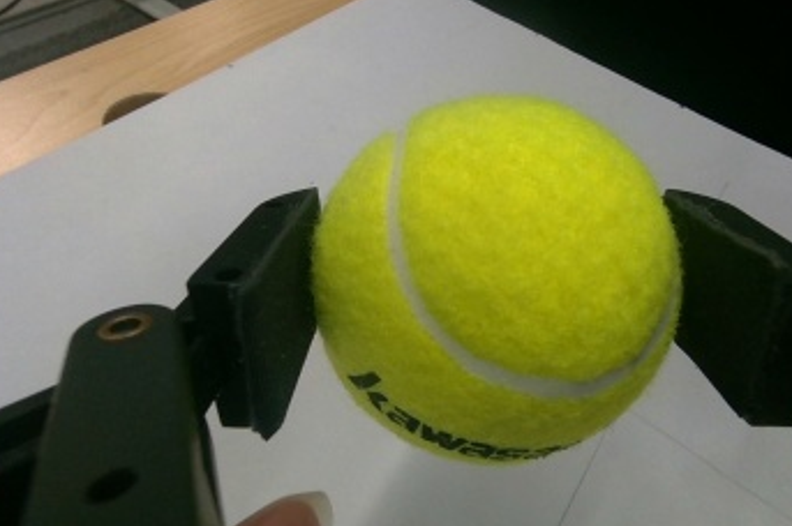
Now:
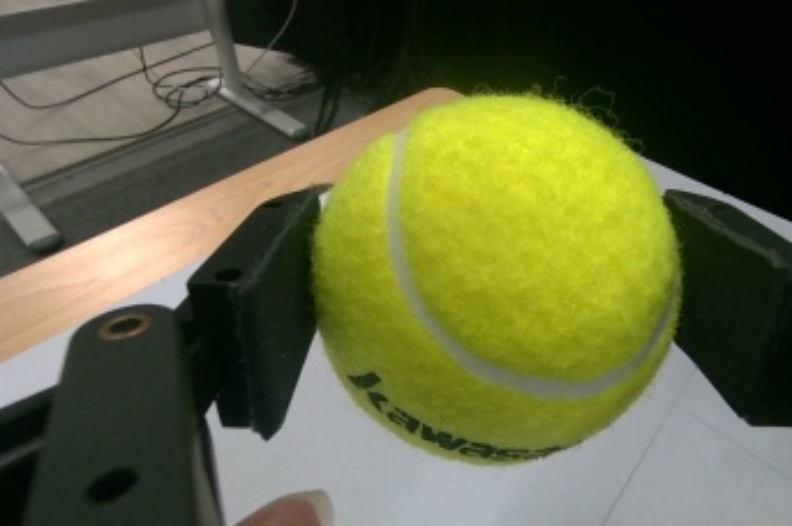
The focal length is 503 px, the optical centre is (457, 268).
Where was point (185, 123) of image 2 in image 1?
[36, 9]
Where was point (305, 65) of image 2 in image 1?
out of view
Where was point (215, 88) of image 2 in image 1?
out of view
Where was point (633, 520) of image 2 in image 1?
out of view
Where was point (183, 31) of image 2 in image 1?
out of view
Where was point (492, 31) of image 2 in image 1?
out of view
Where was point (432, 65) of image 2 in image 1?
out of view
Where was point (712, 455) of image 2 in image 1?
[665, 476]
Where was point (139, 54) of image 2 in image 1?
out of view
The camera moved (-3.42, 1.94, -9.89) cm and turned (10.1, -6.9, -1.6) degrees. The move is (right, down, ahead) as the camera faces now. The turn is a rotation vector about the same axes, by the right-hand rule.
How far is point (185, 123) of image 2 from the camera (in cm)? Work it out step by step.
Match in image 1: (36, 9)
Lens distortion: small
Corrected for the turn = (36, 9) rotated by (-10.1, 6.9, 1.6) degrees = (158, 120)
Parallax in x = 158 - 185 = -27 px
Pixels from centre = 158 - 457 = -299 px
Depth = (focal length × move right - pixels from centre × move ahead) / parallax = (503 × (-3.42) - (-299) × (-9.89)) / (-27) = (-1720.26 - 2957.11) / (-27) = -4677.37 / (-27) = 173.2 cm
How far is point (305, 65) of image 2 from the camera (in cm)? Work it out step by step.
Match in image 1: out of view, so can't triangulate
Depth ≈ 215.0 cm
